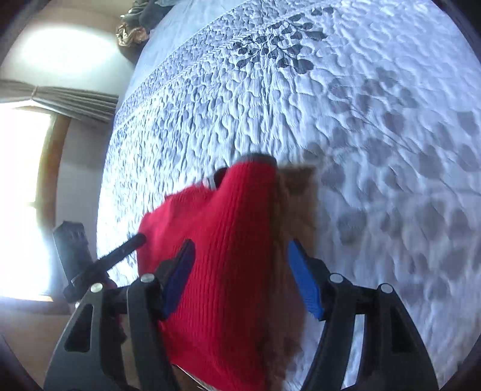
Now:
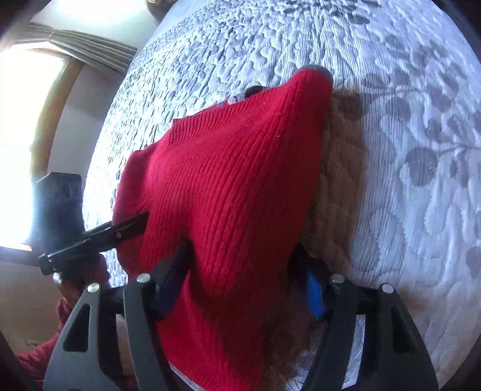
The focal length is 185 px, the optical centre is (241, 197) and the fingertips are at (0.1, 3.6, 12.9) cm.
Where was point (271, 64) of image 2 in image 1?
[231, 138]
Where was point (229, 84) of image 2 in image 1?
[202, 159]
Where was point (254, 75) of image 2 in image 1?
[220, 151]
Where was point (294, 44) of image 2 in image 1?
[248, 111]
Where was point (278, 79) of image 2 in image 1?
[238, 155]
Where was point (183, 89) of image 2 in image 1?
[167, 159]
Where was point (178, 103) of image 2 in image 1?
[166, 174]
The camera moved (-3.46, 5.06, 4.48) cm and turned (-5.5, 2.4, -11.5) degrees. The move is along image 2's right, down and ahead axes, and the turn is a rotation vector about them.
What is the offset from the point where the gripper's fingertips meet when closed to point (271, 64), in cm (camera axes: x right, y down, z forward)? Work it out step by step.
Same point in image 1: (231, 138)
Lens distortion: too large to triangulate
Estimated depth ≈ 15.5 cm
Right of the camera ≈ 3.2 cm
Down from the camera ≈ -13.9 cm
From the fingertips = (right, down, depth) − fingertips = (3.2, -13.9, 15.5) − (0.1, 3.6, 12.9) = (3.1, -17.5, 2.6) cm
Is that point where the fingertips would close? no
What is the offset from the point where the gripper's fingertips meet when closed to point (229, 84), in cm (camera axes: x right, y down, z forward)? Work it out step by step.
Same point in image 1: (202, 159)
Lens distortion: too large to triangulate
Estimated depth ≈ 18.8 cm
Right of the camera ≈ -1.3 cm
Down from the camera ≈ -13.4 cm
From the fingertips = (right, down, depth) − fingertips = (-1.3, -13.4, 18.8) − (0.1, 3.6, 12.9) = (-1.4, -17.0, 5.9) cm
Is that point where the fingertips would close? no
